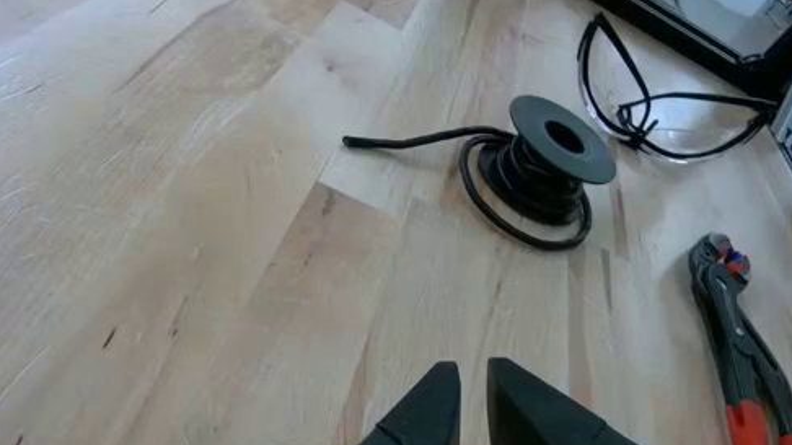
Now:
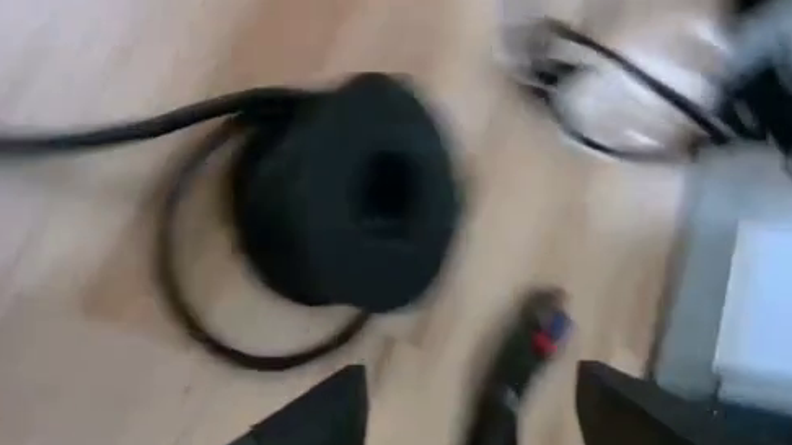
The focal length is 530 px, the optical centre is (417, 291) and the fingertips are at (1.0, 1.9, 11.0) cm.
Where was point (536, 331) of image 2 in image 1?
[716, 254]
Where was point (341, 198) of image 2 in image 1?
[540, 132]
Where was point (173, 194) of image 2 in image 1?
[465, 161]
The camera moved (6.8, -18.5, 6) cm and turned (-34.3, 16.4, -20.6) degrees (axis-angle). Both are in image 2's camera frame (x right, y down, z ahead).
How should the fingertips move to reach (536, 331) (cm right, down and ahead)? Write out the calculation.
In image 1: (716, 254)
Lens distortion: small
With the camera's turn undone = (716, 254) rotated by (34.3, -16.4, 20.6) degrees = (626, 11)
Parallax in y = 11 - 331 = -320 px
Pixels from centre = 11 - 291 = -280 px
Depth = (focal length * move down - pixels from centre * move ahead) / parallax = (530 * (-18.5) - (-280) * 6) / (-320) = (-9805 - (-1680)) / (-320) = -8125 / (-320) = 25.4 cm
Right of the camera = (x - centre x) * depth / focal length = (536 - 417) * 25.4 / 530 = 5.7 cm
Down from the camera = (y - centre y) * depth / focal length = (331 - 291) * 25.4 / 530 = 1.9 cm
From the fingertips = (right, down, depth) - fingertips = (5.7, 1.9, 25.4) - (1.0, 1.9, 11.0) = (4.7, 0.0, 14.4) cm
Is that point where the fingertips would close? no
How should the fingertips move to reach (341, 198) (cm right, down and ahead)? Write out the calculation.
In image 1: (540, 132)
Lens distortion: small
With the camera's turn undone = (540, 132) rotated by (34.3, -16.4, 20.6) degrees = (544, -268)
Parallax in y = -268 - 198 = -466 px
Pixels from centre = -268 - 291 = -559 px
Depth = (focal length * move down - pixels from centre * move ahead) / parallax = (530 * (-18.5) - (-559) * 6) / (-466) = (-9805 - (-3354)) / (-466) = -6451 / (-466) = 13.8 cm
Right of the camera = (x - centre x) * depth / focal length = (341 - 417) * 13.8 / 530 = -2.0 cm
Down from the camera = (y - centre y) * depth / focal length = (198 - 291) * 13.8 / 530 = -2.4 cm
From the fingertips = (right, down, depth) - fingertips = (-2.0, -2.4, 13.8) - (1.0, 1.9, 11.0) = (-3.0, -4.3, 2.8) cm
Is that point where the fingertips would close? no
